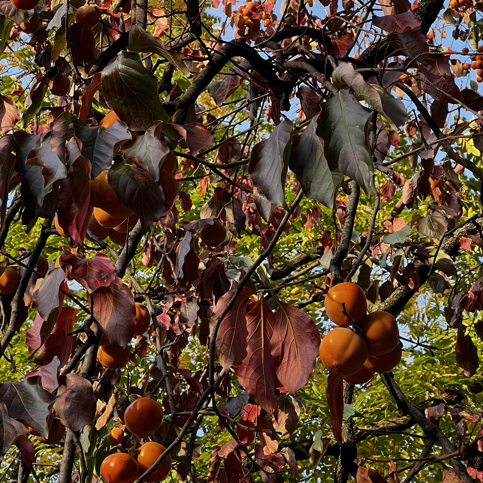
Actual length of the green leaf at (347, 138), please. [metres] Number only.

0.12

Check whether the width of the ripe persimmon at (343, 351) is under 0.03 m.

no

The green leaf at (347, 138) from the ripe persimmon at (343, 351), distance in metres? Number only.

0.28

